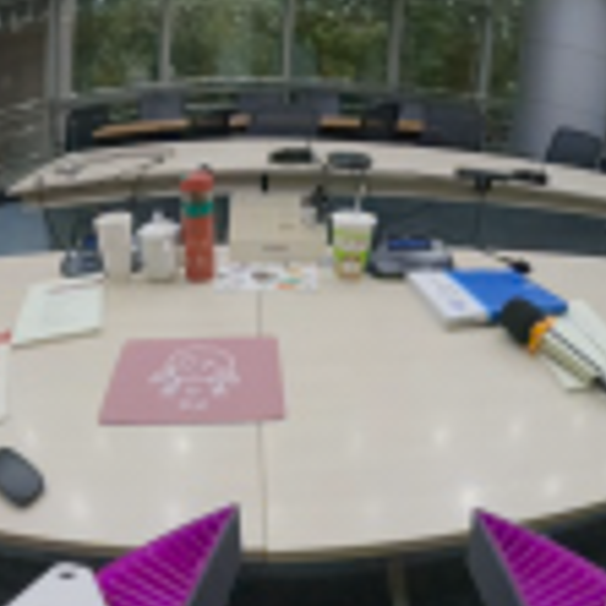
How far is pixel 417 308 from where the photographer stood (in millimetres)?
909

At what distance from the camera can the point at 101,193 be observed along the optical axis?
6.715 ft

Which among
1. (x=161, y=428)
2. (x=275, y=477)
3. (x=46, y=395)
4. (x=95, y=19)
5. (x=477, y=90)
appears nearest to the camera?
(x=275, y=477)

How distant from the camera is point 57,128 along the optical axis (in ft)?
15.84

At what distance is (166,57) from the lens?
4.86 meters

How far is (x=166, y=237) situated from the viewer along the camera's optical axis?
938 mm

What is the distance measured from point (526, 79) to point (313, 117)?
248.8 cm

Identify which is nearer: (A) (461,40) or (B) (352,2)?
(B) (352,2)

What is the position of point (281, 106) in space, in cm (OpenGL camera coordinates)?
(-18.0, 138.9, -318.3)

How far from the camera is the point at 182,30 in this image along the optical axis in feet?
15.64

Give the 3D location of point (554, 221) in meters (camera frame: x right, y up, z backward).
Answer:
(2.204, 0.768, -3.796)

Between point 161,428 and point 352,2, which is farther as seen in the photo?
point 352,2

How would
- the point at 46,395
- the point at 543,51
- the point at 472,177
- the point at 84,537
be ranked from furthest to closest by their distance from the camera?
the point at 543,51 → the point at 472,177 → the point at 46,395 → the point at 84,537

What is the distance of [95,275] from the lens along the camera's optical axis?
3.246 ft

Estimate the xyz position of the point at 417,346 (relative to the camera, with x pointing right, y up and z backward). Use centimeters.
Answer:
(19.1, -7.2, -78.4)

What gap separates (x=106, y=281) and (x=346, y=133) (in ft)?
11.37

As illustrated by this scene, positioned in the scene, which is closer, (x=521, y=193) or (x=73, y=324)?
(x=73, y=324)

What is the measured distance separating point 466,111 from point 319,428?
367.2 centimetres

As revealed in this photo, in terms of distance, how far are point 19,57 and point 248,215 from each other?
17.629 ft

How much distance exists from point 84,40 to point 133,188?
4.05m

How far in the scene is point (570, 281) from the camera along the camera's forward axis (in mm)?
1072

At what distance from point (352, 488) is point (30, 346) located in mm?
616

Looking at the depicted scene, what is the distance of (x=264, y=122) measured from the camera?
3.09 m
